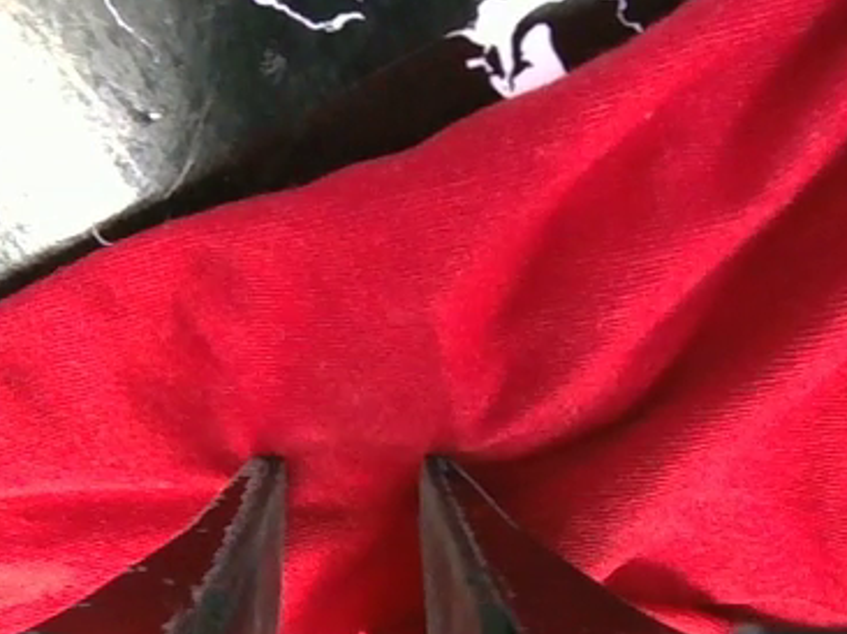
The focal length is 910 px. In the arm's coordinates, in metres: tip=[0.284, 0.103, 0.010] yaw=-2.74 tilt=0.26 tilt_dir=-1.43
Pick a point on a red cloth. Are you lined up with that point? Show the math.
Red cloth: pixel (732, 297)
Going straight down, the gripper lands at: (347, 477)
Offset right in the image ≈ 0.049 m
Offset up in the image ≈ 0.041 m
Image right, in the arm's axes = (cos(yaw), sin(yaw)) = (cos(-2.74), sin(-2.74)) = (-0.920, -0.391)
Image up, in the arm's axes = (-sin(yaw), cos(yaw)) = (0.391, -0.920)
Move = offset right · image right + offset up · image up = 0.049 · (-0.920, -0.391) + 0.041 · (0.391, -0.920) = (-0.029, -0.057) m
Goal = tip + move = (0.284, 0.103) + (-0.029, -0.057) = (0.255, 0.046) m
Length of the move = √((-0.029)² + (-0.057)²) = 0.064 m
Lined up (within 0.02 m)? 0.064 ≥ 0.02, so no
